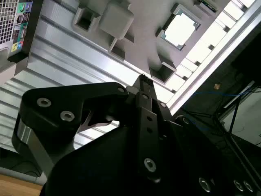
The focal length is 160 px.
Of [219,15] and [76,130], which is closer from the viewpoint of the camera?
[76,130]

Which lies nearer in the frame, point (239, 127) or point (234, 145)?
point (234, 145)

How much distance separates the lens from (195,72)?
1.136 ft

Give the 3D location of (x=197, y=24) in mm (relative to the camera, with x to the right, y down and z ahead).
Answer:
(118, -126, 279)

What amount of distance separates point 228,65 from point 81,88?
1343 millimetres

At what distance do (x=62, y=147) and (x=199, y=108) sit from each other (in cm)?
147.1

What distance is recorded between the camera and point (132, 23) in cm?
28.9

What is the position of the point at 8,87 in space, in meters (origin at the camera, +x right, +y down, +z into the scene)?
(-0.274, -0.021, 0.361)

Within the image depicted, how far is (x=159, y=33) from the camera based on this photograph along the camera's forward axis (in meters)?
0.29

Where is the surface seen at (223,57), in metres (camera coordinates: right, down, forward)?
(0.190, -0.081, 0.326)

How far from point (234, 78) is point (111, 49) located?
1.28m

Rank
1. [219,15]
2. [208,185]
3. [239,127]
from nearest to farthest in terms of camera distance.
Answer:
[208,185] < [219,15] < [239,127]

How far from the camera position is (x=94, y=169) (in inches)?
2.42

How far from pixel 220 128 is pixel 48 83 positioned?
48.02 inches

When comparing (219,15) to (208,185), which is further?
(219,15)

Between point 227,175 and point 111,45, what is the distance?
0.24 metres

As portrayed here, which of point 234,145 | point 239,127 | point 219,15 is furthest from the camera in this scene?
point 239,127

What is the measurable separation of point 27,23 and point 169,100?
322mm

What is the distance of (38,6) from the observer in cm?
26.5

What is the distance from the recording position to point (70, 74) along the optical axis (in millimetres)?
348

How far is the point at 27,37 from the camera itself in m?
0.29

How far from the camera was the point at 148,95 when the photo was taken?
5.14 inches

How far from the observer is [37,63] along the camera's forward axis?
33.3cm
